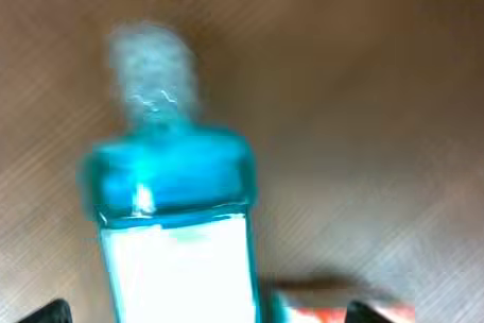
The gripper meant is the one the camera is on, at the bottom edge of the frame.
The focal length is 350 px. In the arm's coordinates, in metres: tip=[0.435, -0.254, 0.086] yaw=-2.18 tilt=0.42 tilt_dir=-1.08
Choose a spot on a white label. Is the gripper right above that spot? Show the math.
White label: at (180, 281)
Going straight down, the gripper lands at: (183, 265)
Gap right in the picture ≈ -0.001 m
Gap up in the picture ≈ -0.007 m
Picture right, in the arm's axes = (cos(yaw), sin(yaw)) = (cos(-2.18), sin(-2.18)) = (-0.572, -0.820)
Picture up, in the arm's axes = (-sin(yaw), cos(yaw)) = (0.820, -0.572)
Move = gap right * picture right + gap up * picture up = -0.001 * (-0.572, -0.820) + (-0.007) * (0.820, -0.572) = (-0.005, 0.005) m
Goal = tip + move = (0.435, -0.254) + (-0.005, 0.005) = (0.430, -0.249) m
Length of the move = sqrt((-0.005)^2 + 0.005^2) = 0.007 m
Lined up (within 0.02 m)? 0.007 < 0.02, so yes
